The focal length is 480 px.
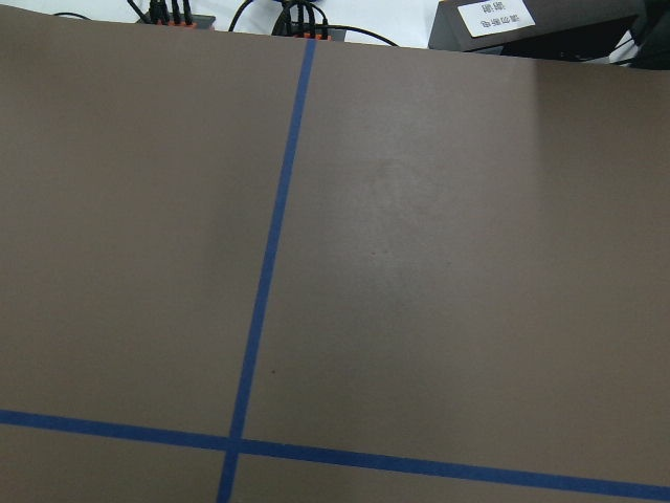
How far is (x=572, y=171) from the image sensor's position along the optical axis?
455mm

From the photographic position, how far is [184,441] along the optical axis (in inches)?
14.41

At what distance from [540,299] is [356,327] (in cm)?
15.9

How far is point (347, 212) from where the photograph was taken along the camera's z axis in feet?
1.43

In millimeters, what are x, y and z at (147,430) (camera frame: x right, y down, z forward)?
(-144, 138, 368)

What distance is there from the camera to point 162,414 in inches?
14.66

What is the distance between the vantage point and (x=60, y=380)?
1.245 ft

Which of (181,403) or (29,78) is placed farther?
(29,78)

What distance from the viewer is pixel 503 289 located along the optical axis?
0.41 metres

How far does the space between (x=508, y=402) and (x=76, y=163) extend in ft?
1.41

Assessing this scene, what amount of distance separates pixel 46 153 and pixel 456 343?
40.9 centimetres

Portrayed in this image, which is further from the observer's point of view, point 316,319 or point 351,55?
point 351,55

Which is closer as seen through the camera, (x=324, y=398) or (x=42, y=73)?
(x=324, y=398)

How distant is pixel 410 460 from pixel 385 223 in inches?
7.67

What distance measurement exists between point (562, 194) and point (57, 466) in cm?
47.7

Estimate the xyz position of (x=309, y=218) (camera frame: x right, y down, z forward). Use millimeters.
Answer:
(-23, -28, 433)

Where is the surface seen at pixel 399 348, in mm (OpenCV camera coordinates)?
(52, 80, 394)

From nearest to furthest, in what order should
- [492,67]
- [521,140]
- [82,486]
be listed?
[82,486]
[521,140]
[492,67]

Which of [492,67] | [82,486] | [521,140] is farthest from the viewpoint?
[492,67]

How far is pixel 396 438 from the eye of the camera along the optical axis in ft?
1.21

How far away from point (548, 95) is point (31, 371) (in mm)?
529

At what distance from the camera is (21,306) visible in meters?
0.40

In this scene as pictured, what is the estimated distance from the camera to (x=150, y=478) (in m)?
0.36
